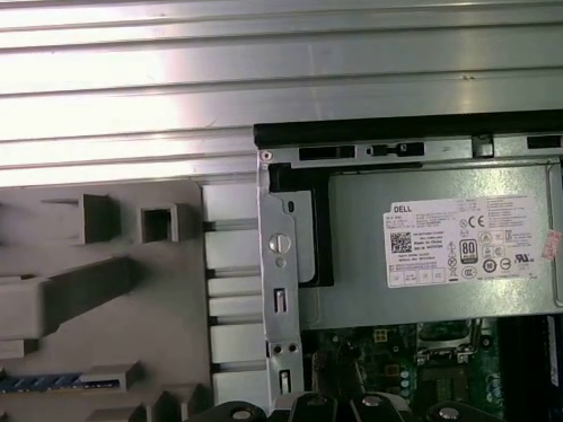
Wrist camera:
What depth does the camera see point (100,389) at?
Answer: Approx. 0.361 m.
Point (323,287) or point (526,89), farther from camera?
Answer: Point (526,89).
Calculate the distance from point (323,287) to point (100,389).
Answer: Approx. 0.236 m.
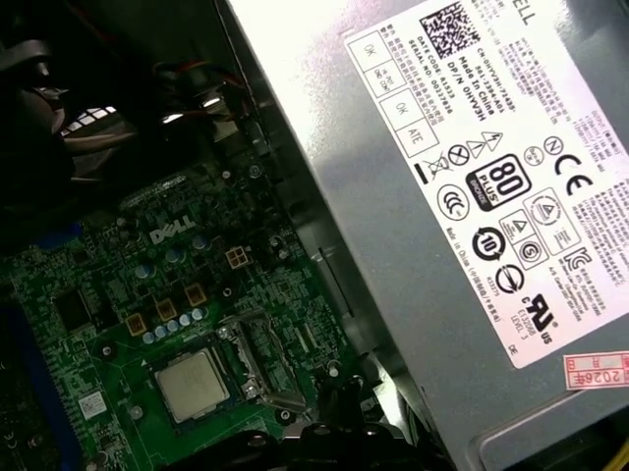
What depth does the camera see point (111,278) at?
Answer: Approx. 0.221 m.
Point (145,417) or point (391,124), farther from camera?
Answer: Point (145,417).
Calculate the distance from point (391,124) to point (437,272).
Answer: Approx. 0.032 m.
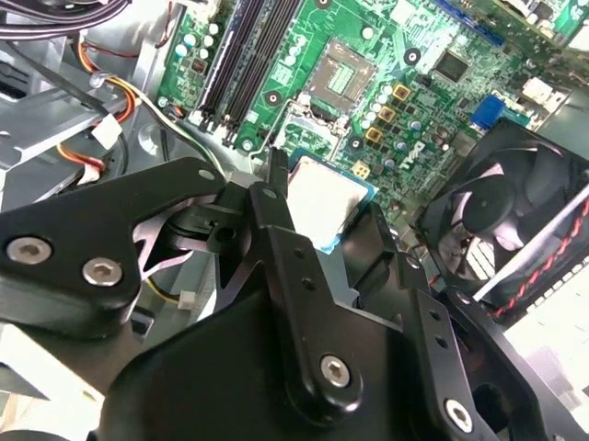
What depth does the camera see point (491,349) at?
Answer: Approx. 0.103 m.
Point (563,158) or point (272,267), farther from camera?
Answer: Point (563,158).
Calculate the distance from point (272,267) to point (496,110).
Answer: Approx. 0.254 m.
